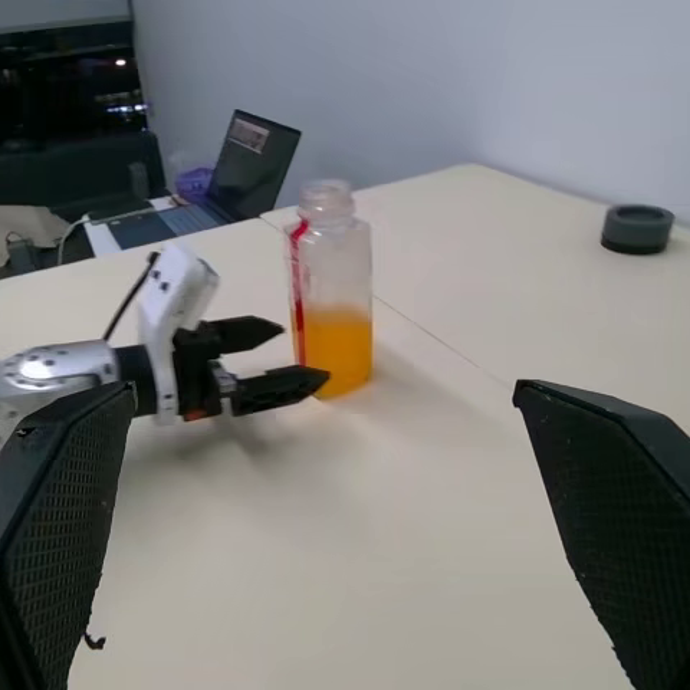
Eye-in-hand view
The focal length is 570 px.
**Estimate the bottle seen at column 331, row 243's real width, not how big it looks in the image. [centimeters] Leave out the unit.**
5.6

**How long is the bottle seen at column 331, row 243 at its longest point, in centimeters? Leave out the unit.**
15.5

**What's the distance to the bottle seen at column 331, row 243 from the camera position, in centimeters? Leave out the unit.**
37.1

